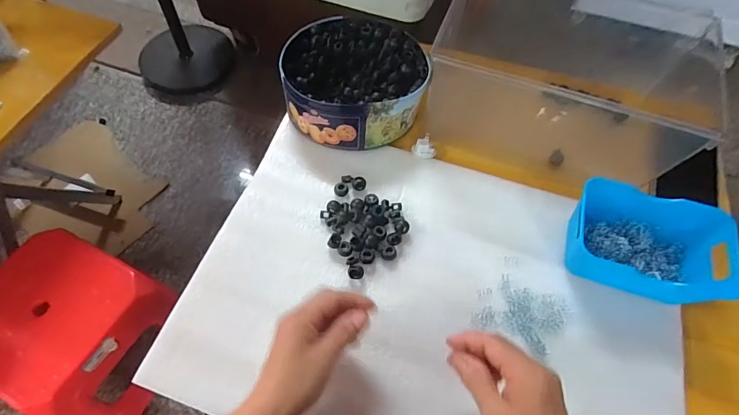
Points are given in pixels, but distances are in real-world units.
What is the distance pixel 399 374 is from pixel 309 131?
322 mm

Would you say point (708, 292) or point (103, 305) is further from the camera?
point (103, 305)

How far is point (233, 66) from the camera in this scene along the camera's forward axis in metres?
1.255

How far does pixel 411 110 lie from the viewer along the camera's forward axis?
1.750ft

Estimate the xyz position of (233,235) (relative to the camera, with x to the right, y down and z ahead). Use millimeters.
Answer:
(-158, 33, 450)

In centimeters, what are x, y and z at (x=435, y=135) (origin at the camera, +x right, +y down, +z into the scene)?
(9.1, -10.2, 58.1)

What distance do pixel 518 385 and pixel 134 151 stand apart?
1220 millimetres

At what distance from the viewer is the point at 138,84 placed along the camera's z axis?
1.311m

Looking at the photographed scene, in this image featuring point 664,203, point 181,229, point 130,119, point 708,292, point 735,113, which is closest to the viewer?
point 708,292

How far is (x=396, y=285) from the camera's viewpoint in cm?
44.9

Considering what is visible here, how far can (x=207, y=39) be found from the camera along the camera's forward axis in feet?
4.074

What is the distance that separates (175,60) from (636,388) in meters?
1.397

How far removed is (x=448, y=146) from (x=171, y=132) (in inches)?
38.02

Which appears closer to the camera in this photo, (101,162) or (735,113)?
(101,162)

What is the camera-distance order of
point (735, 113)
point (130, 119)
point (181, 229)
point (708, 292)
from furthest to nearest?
point (735, 113) → point (130, 119) → point (181, 229) → point (708, 292)

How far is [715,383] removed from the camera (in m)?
0.432

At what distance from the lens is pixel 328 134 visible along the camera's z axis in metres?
0.521

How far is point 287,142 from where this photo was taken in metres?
0.541

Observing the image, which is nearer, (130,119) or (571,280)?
(571,280)

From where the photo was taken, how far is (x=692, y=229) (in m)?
0.466

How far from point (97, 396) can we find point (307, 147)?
1.800 ft

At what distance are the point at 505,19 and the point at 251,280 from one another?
1.499 meters

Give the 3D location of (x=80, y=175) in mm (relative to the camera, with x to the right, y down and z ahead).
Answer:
(-817, -89, 1080)
